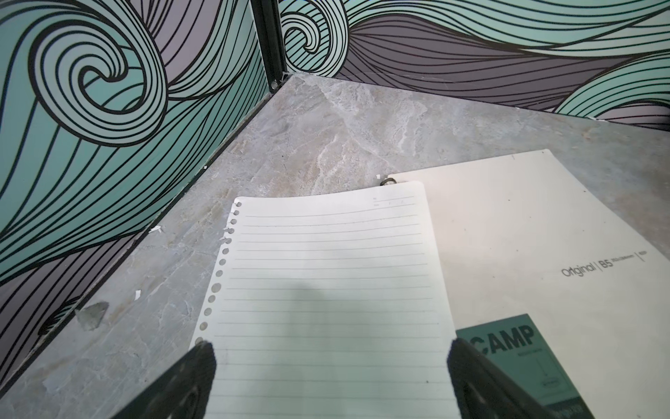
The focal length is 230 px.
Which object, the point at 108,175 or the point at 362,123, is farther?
the point at 362,123

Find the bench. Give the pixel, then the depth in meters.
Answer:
(326, 119), 0.318 meters

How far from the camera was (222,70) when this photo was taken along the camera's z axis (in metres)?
0.332

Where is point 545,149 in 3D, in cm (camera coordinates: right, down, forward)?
(24.5, -6.9, 26.7)

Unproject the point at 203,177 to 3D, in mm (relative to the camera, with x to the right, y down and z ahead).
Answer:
(-140, -37, 259)

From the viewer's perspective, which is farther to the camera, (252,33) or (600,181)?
(252,33)

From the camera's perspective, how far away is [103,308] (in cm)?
17.9

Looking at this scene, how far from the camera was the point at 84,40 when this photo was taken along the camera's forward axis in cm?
19.2

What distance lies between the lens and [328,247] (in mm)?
205

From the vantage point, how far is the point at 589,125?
295mm

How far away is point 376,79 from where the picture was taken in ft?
1.308

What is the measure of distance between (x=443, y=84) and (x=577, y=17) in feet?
0.488

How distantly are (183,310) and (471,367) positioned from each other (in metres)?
0.187

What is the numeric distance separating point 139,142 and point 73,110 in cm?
5.7

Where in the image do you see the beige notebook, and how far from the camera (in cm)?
[525, 225], 20.7 cm

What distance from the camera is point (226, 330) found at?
0.168 meters

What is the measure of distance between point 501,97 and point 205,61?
42.3cm

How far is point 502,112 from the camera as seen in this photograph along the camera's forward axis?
316mm
